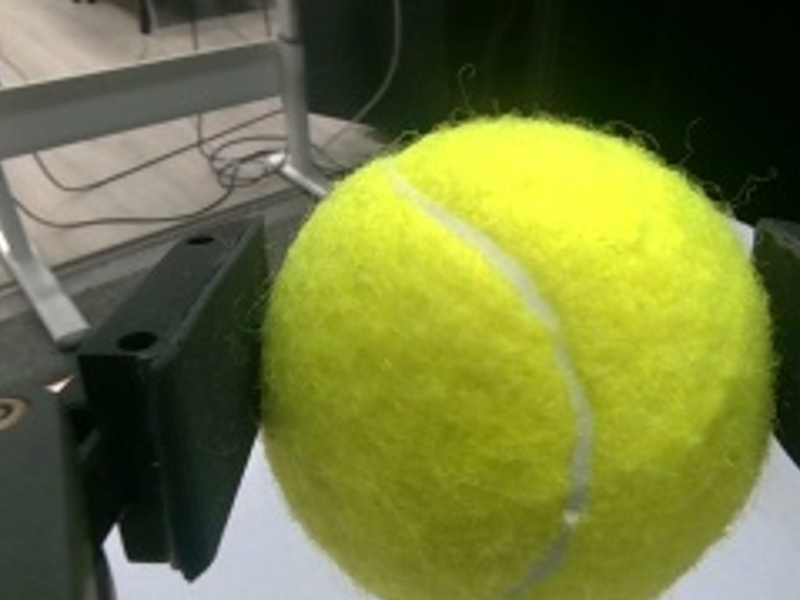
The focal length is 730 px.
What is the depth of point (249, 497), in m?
0.38
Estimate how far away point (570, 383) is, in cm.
8.0
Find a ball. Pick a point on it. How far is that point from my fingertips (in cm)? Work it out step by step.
Where the fingertips would meet: pixel (493, 300), depth ≈ 10.8 cm
Ball: pixel (517, 377), depth ≈ 8.0 cm
Forward = object depth - fingertip depth = 8.0 - 10.8 = -2.8 cm
Right of the fingertips ≈ 0.1 cm
Down from the fingertips ≈ 1.0 cm
Distance = √(forward² + right² + down²) = √((-2.8)² + 0.1² + 1.0²) = 3.0 cm
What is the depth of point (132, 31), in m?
3.24
